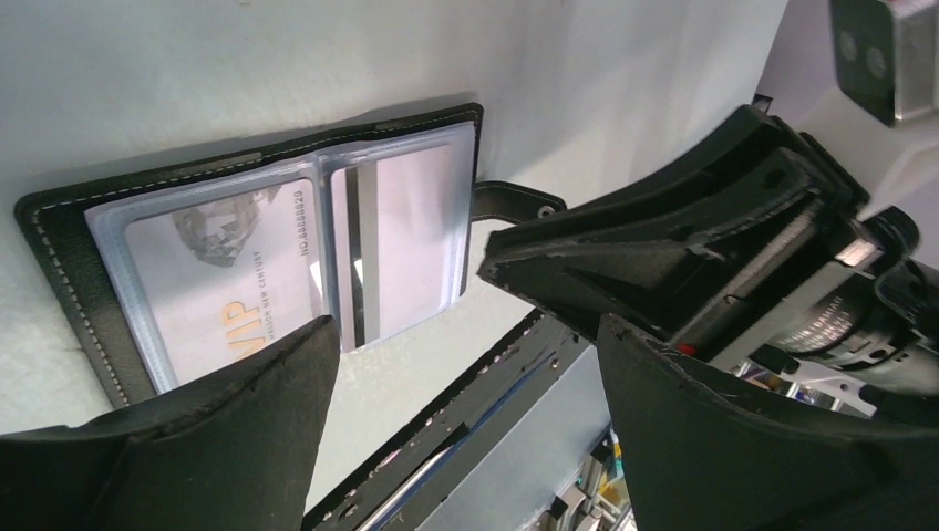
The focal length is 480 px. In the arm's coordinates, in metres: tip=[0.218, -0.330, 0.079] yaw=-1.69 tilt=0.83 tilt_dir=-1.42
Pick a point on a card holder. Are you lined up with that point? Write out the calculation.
Card holder: at (53, 218)
Where the gripper would land if lowered straight down: (353, 247)
Gap right in the image ~ -0.074 m
Gap up in the image ~ 0.046 m
Image right, in the arm's axes = (cos(yaw), sin(yaw)) = (cos(-1.69), sin(-1.69)) = (-0.119, -0.993)
Image up, in the arm's axes = (-sin(yaw), cos(yaw)) = (0.993, -0.119)
Move = gap right * image right + gap up * image up = -0.074 * (-0.119, -0.993) + 0.046 * (0.993, -0.119) = (0.054, 0.068) m
New position = tip + move = (0.218, -0.330) + (0.054, 0.068) = (0.272, -0.262) m
Length of the move = sqrt(0.054**2 + 0.068**2) = 0.087 m
Lined up (within 0.02 m)? 0.087 >= 0.02, so no
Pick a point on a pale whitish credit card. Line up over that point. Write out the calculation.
Pale whitish credit card: at (226, 253)
Where the gripper would land if lowered straight down: (353, 247)
Gap right in the image ~ -0.043 m
Gap up in the image ~ 0.020 m
Image right, in the arm's axes = (cos(yaw), sin(yaw)) = (cos(-1.69), sin(-1.69)) = (-0.119, -0.993)
Image up, in the arm's axes = (-sin(yaw), cos(yaw)) = (0.993, -0.119)
Move = gap right * image right + gap up * image up = -0.043 * (-0.119, -0.993) + 0.020 * (0.993, -0.119) = (0.025, 0.040) m
New position = tip + move = (0.218, -0.330) + (0.025, 0.040) = (0.243, -0.290) m
Length of the move = sqrt(0.025**2 + 0.040**2) = 0.047 m
Lined up before moving (within 0.02 m)? 0.047 >= 0.02, so no
